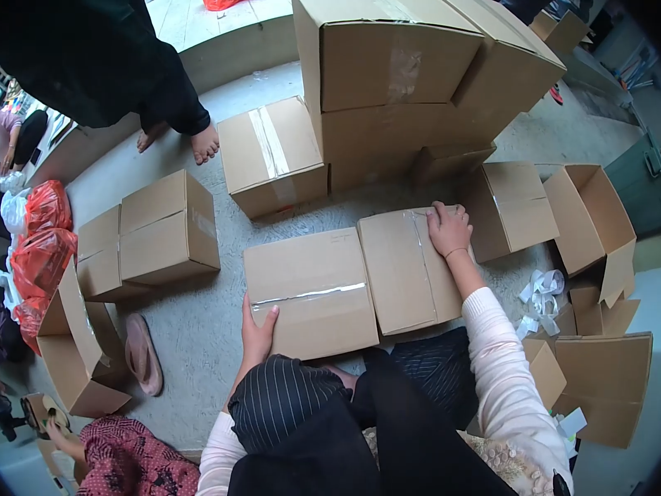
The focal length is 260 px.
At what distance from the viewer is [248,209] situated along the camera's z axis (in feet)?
1.95

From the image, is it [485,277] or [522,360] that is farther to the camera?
[485,277]

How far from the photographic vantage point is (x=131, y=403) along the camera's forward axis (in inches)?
21.58

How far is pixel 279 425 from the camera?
0.21 m

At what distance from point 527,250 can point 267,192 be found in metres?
0.82

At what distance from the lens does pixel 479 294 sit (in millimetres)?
365

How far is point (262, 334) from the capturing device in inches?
17.06

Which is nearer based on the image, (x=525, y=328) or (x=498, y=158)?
(x=525, y=328)

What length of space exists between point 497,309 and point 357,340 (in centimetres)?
25.6

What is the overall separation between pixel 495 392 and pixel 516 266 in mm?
586

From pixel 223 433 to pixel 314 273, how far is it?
34.0cm

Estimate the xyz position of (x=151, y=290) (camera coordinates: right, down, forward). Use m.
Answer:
(-0.543, 0.124, 0.622)

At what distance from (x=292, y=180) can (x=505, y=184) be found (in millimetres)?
522

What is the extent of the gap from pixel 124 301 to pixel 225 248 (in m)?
0.43

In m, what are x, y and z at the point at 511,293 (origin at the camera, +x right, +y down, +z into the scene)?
(0.559, 0.134, 0.629)

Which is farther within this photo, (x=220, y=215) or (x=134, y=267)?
(x=220, y=215)

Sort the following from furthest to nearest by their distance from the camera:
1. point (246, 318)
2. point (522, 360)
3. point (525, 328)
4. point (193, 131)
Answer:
point (193, 131)
point (525, 328)
point (246, 318)
point (522, 360)

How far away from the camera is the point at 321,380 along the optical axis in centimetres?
27.0

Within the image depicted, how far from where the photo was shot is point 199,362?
1.954 ft

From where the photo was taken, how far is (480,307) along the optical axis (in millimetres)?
348

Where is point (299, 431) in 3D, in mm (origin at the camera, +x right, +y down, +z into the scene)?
(-30, 184, 205)

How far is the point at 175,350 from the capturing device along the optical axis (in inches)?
23.69

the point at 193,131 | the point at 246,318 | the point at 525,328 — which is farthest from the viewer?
the point at 193,131
